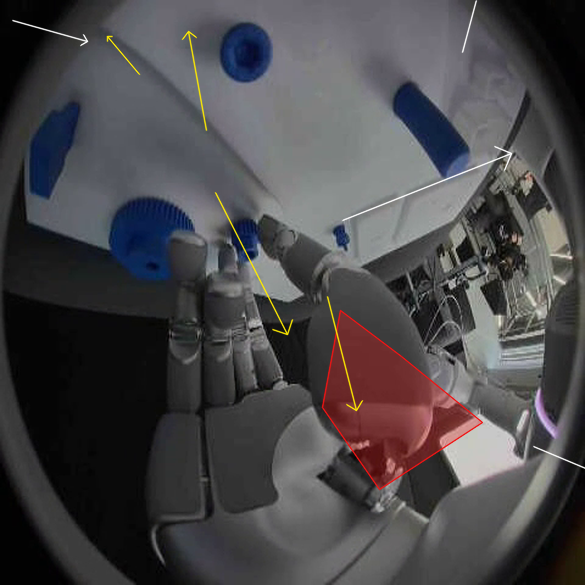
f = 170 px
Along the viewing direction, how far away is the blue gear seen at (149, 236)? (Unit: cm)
7.3 centimeters
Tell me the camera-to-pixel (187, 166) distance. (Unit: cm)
6.5 centimeters
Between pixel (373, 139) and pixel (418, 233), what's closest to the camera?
Pixel (373, 139)
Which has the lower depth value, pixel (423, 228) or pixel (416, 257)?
Pixel (423, 228)
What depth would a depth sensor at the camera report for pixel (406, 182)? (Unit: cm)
11.4 centimeters
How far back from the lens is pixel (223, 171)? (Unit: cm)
7.6 centimeters
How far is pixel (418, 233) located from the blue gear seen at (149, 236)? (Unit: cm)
35.0 centimeters
